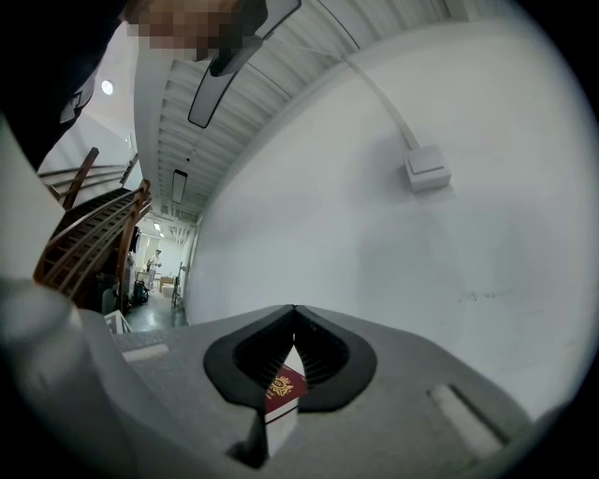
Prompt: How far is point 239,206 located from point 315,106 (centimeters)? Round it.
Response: around 82 centimeters

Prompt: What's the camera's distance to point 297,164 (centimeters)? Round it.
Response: around 59 centimeters

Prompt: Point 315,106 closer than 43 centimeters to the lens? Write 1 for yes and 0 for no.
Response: 0

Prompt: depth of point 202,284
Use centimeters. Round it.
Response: around 139 centimeters

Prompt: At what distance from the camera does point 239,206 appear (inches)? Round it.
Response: around 39 inches

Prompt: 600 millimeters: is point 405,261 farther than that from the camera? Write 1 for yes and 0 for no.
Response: 0

